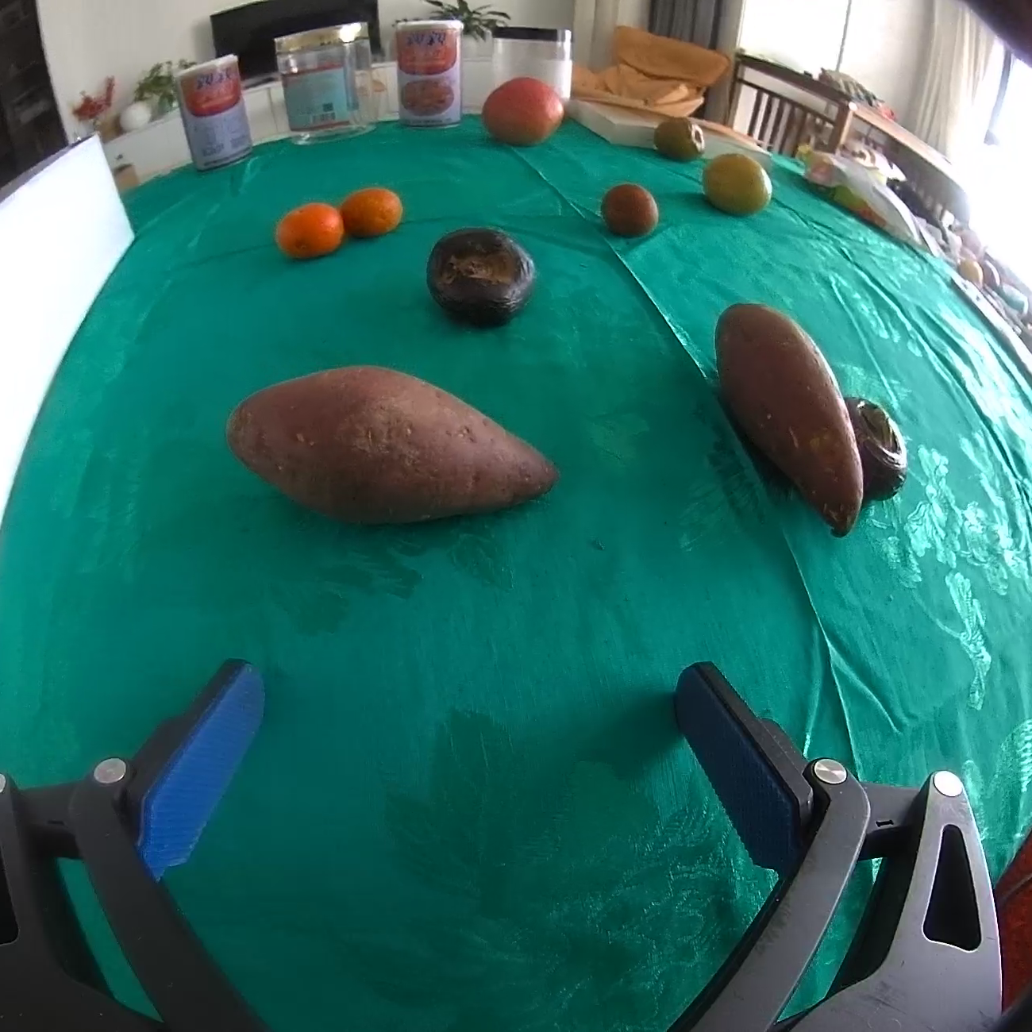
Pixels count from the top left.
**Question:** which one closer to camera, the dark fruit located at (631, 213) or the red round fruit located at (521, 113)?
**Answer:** Comparing the dark fruit located at (631, 213) with the red round fruit located at (521, 113), the nearer to the camera is the dark fruit.

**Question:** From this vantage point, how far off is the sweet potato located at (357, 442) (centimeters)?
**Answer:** The sweet potato located at (357, 442) appears at a camera distance of 10.6 centimeters.

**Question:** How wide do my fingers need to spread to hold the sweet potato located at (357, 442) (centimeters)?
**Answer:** For the sweet potato located at (357, 442), the width is 3.7 centimeters.

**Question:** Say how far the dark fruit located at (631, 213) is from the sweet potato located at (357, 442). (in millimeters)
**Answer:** distance from the dark fruit located at (631, 213) to the sweet potato located at (357, 442) is roughly 213 millimeters

